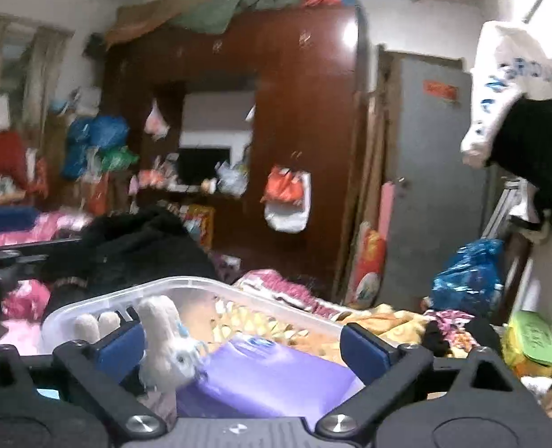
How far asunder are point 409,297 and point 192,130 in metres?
2.586

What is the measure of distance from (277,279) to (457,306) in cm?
78.3

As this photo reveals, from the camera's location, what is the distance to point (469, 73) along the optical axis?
2143 millimetres

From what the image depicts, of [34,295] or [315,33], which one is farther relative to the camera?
[315,33]

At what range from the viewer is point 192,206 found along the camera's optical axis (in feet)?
9.261

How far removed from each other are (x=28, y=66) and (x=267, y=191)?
2.905m

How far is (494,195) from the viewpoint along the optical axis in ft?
7.230

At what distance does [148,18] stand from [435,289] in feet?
11.182

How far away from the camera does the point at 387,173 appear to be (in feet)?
8.385

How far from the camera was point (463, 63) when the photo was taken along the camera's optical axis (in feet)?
7.539

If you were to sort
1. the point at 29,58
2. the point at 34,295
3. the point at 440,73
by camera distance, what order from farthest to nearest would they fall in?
1. the point at 29,58
2. the point at 440,73
3. the point at 34,295

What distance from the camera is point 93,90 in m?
3.204

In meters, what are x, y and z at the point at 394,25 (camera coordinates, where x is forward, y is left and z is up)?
(2.493, -1.100, 1.788)

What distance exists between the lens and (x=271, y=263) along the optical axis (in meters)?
2.584

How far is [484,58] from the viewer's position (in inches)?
36.33

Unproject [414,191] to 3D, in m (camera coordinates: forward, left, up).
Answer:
(2.411, -1.060, 0.262)

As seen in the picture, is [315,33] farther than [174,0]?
No

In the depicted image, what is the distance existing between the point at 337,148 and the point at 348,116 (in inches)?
9.51

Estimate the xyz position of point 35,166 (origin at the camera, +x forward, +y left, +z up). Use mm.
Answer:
(2727, 2405, 636)

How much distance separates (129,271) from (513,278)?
62.21 inches

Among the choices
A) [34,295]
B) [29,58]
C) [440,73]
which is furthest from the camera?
[29,58]

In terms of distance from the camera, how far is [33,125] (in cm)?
273.6

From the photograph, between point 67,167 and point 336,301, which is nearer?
point 336,301
